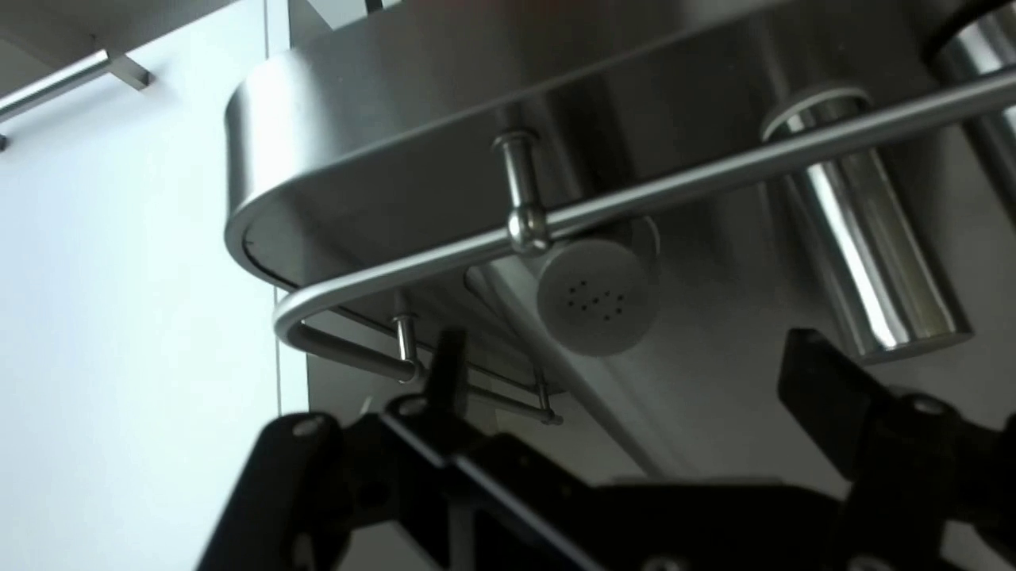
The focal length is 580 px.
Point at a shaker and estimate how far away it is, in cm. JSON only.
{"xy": [596, 297], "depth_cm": 17.0}
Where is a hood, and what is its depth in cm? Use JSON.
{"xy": [358, 118], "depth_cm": 17.4}
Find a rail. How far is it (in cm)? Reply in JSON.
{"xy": [713, 173], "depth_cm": 15.3}
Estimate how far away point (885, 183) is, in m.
0.171
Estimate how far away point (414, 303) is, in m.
0.307
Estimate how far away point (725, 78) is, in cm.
16.7
